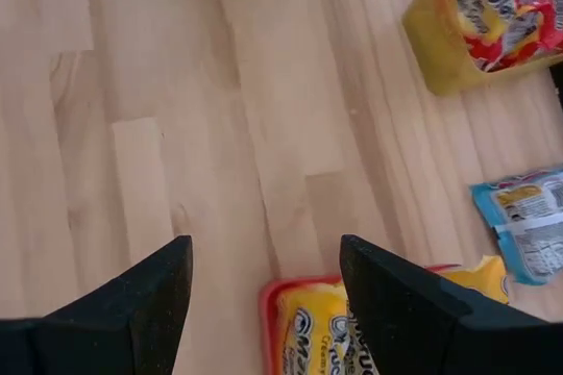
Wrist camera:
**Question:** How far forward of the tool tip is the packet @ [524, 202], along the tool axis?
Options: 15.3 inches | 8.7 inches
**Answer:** 8.7 inches

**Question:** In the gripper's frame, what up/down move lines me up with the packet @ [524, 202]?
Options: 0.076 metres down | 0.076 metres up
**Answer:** 0.076 metres down

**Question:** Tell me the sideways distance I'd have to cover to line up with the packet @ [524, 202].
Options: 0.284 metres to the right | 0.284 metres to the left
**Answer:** 0.284 metres to the right

